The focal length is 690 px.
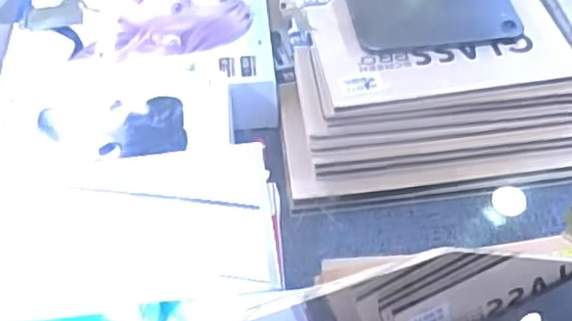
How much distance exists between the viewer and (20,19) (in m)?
0.607

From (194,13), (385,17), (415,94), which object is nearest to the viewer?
(415,94)

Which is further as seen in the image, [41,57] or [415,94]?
[41,57]

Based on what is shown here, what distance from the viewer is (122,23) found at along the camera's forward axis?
604 millimetres

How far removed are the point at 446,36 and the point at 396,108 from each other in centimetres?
7.9

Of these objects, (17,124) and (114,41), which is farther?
(114,41)

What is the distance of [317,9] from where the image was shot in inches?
21.95

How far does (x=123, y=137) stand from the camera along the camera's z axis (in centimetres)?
49.3

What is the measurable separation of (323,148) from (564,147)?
0.195 m

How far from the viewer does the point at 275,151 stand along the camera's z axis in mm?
576

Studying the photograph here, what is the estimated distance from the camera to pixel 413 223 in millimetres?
520

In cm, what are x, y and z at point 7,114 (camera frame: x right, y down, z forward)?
(-19.0, -3.2, 51.7)

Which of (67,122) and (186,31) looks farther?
(186,31)

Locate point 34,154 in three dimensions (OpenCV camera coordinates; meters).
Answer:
(-0.162, -0.005, 0.485)

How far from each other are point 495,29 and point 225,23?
0.227 m

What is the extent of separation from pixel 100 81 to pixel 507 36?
315 mm

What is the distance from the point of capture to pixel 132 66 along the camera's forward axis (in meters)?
0.560

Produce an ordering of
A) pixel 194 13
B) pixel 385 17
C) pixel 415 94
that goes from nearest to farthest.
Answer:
pixel 415 94 → pixel 385 17 → pixel 194 13

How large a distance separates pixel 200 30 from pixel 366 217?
0.212 metres

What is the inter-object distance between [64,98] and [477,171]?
314 millimetres

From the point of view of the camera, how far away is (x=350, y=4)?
56.5 cm

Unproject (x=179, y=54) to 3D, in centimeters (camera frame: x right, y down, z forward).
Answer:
(-8.3, -8.5, 57.2)

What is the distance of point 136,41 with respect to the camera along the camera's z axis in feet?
1.928
